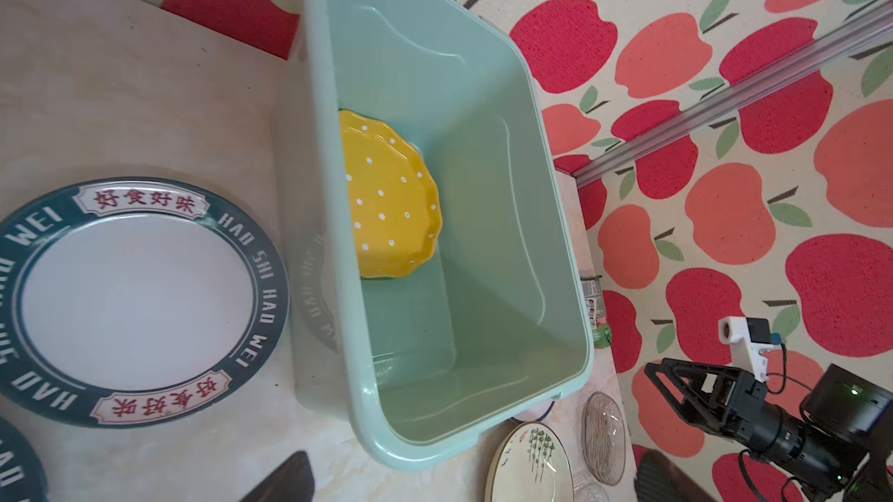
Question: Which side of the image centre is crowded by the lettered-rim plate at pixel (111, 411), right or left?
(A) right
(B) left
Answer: B

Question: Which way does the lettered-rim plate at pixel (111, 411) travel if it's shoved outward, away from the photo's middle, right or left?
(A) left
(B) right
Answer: A

